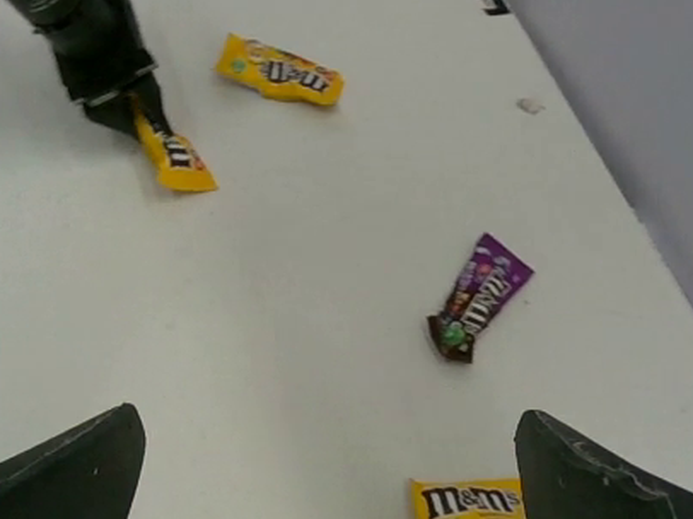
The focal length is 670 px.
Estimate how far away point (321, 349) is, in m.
0.591
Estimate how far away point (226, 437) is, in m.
0.542
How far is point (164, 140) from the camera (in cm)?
62.1
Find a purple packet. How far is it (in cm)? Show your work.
Location: (487, 282)
Opposite edges: (454, 287), (494, 315)
Apparent size = sqrt((494 - 454)**2 + (315 - 287)**2) = 49 px
True size ~ 4.6 cm
Distance from the camera = focal length * true size / apparent size = 670 * 4.6 / 49 = 62.9 cm
